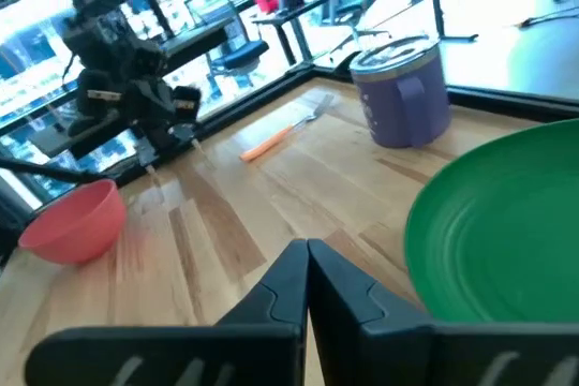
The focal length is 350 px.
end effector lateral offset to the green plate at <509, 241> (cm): right by 17.3
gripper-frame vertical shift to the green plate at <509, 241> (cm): down by 7.4
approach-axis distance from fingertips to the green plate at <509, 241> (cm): 14.6
